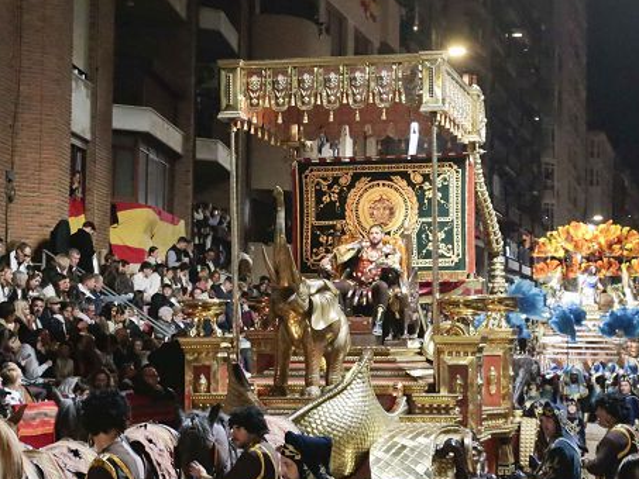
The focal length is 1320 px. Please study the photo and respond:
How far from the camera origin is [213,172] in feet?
132

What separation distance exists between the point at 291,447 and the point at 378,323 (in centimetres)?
1176

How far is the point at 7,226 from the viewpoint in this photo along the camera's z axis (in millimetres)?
26614

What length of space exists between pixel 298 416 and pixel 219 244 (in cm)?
2301

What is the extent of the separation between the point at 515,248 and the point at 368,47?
24279 mm

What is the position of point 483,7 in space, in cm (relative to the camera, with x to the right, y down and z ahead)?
(926, -1312, 7467)

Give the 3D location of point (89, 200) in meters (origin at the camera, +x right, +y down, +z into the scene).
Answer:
(-5.26, -0.89, 30.47)

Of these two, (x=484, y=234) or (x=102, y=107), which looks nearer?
(x=484, y=234)

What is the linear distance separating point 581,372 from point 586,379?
1.41 meters

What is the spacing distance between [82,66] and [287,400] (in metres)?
16.8

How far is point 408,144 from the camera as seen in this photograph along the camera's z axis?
21.9m

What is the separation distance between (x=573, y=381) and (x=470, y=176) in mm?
12980

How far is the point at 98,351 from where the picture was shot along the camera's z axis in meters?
18.6

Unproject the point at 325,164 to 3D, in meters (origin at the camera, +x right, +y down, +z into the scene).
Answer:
(0.09, -1.20, 21.10)

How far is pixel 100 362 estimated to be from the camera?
18205 mm

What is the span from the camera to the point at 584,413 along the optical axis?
2681 centimetres

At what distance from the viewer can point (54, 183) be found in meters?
27.5

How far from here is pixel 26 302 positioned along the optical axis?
19584 mm

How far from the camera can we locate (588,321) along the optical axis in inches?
1573

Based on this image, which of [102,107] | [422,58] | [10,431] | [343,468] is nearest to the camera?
[10,431]

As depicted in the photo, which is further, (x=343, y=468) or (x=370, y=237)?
(x=370, y=237)

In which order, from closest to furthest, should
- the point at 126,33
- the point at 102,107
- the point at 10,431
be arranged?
1. the point at 10,431
2. the point at 102,107
3. the point at 126,33

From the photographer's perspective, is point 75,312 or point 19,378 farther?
point 75,312
